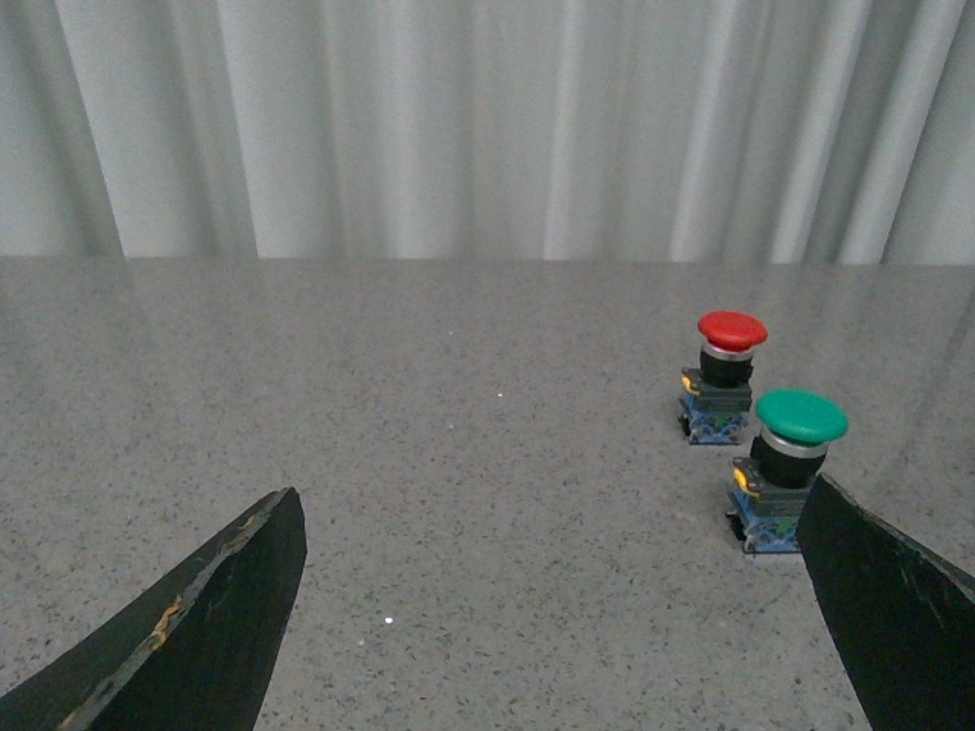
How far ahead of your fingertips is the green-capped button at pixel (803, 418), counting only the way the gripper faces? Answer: 142 millimeters.
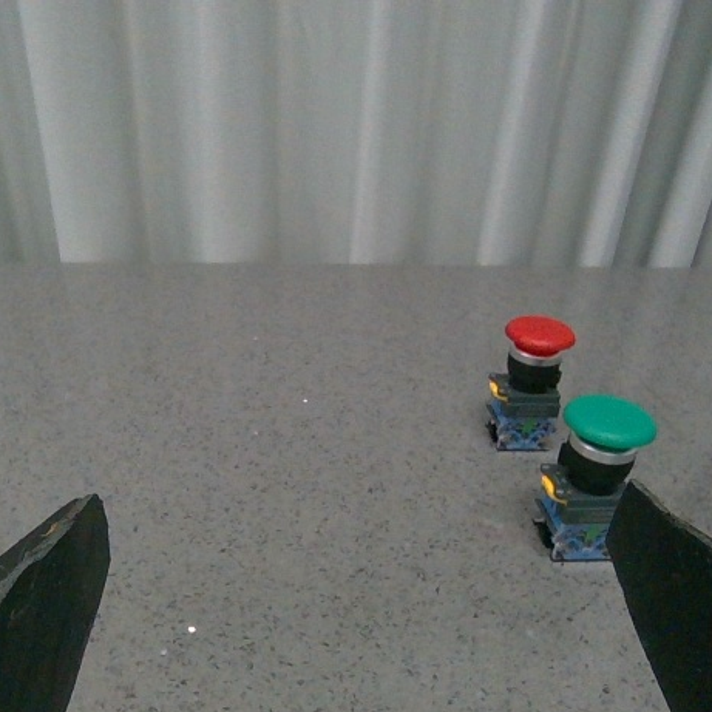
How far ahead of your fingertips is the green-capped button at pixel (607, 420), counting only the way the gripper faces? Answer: 144 millimeters.
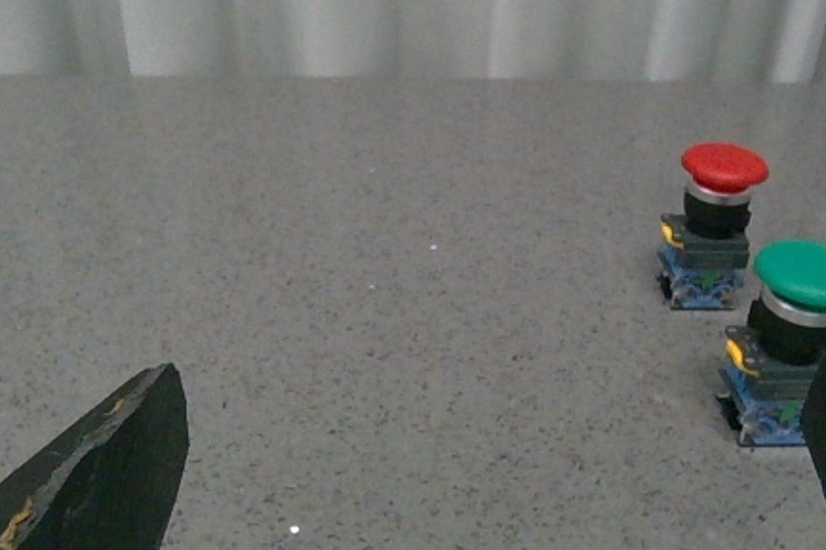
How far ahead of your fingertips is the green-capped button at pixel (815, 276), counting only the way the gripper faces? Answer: 141 millimeters.
